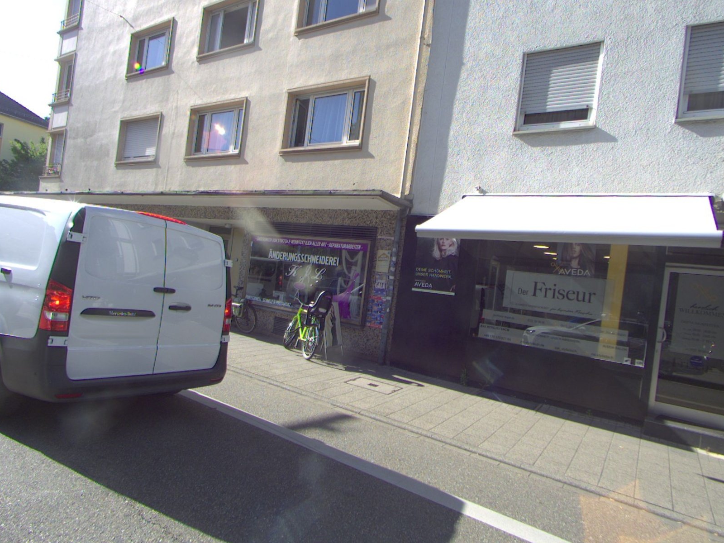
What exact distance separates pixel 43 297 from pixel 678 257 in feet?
24.1

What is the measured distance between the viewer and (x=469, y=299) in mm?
7697

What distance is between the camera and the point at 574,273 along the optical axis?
709 centimetres

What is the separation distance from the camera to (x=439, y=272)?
8.05m

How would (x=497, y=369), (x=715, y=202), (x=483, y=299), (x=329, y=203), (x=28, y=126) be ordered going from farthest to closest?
(x=28, y=126), (x=483, y=299), (x=329, y=203), (x=497, y=369), (x=715, y=202)

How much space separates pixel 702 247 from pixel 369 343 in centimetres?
560

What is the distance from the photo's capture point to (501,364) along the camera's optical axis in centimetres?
730

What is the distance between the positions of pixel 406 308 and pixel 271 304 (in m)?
3.63

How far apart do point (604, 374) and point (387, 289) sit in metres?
3.91

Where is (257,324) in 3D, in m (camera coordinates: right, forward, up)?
(-2.40, 10.15, -1.17)

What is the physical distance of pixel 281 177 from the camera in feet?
34.5

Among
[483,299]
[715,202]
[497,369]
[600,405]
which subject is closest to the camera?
[715,202]

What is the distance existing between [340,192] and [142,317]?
4.92 m

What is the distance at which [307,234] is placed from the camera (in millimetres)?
9901

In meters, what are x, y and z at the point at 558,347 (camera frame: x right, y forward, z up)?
(3.04, 6.93, -1.14)

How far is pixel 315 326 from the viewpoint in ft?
26.9

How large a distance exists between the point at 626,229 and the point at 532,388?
3034mm

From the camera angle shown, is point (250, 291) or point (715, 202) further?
point (250, 291)

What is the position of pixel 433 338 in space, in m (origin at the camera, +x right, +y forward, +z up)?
(1.28, 8.01, -1.16)

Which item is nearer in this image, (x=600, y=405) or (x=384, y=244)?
(x=600, y=405)

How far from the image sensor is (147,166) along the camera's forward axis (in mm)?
13587

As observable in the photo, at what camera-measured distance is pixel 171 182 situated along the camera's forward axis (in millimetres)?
12841

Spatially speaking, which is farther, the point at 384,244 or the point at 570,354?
the point at 384,244
